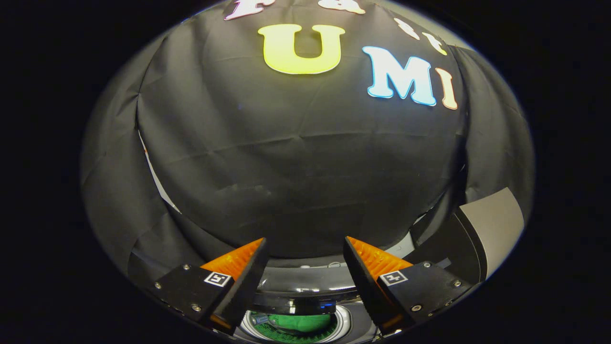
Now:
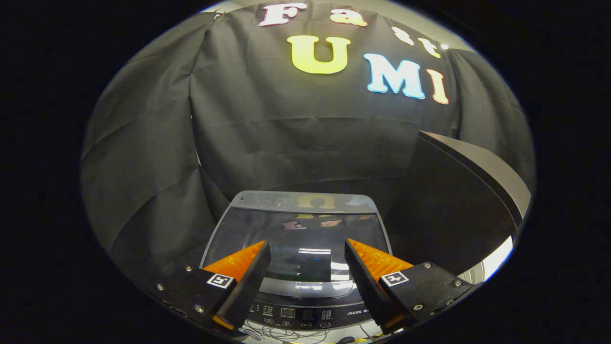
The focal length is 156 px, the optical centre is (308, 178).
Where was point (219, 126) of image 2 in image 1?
[179, 160]
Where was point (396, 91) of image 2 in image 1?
[403, 95]
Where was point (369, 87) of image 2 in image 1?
[370, 91]
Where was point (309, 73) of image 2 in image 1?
[288, 75]
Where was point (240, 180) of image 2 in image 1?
[217, 218]
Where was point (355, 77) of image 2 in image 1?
[352, 77]
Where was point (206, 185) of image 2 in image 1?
[182, 226]
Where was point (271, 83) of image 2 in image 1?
[236, 93]
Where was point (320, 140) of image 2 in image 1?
[306, 166]
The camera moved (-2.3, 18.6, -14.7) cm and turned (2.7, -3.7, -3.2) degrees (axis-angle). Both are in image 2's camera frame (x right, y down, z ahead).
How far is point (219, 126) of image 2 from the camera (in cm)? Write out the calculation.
Match in image 1: (179, 160)
Lens distortion: too large to triangulate
Depth ≈ 57.6 cm
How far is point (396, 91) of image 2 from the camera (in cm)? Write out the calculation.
Match in image 1: (403, 95)
Lens distortion: too large to triangulate
Depth ≈ 61.2 cm
